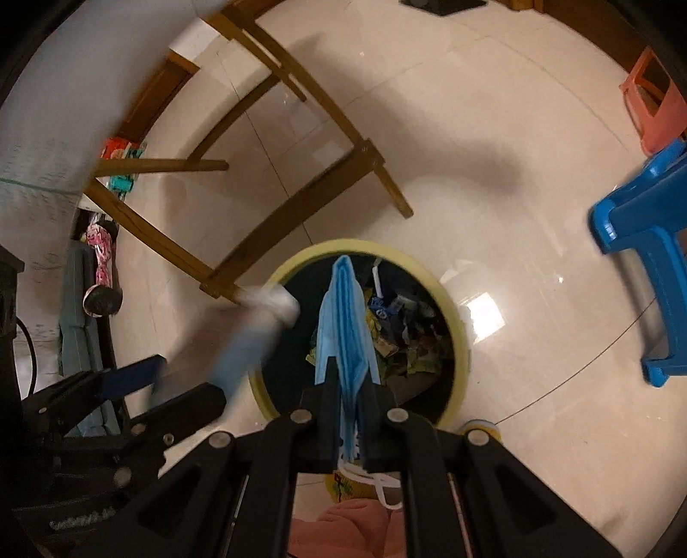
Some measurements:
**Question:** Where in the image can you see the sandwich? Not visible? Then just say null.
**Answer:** null

**Question:** what depth is the folded blue face mask at
I need it in m. Not visible? Then just say null.
**Answer:** 0.116 m

**Question:** For this image, determine the depth of the spot at [283, 226]. I need it in m.
**Answer:** 0.412 m

**Question:** distance camera the spot at [266, 389]
I need it in m.
**Answer:** 0.289 m

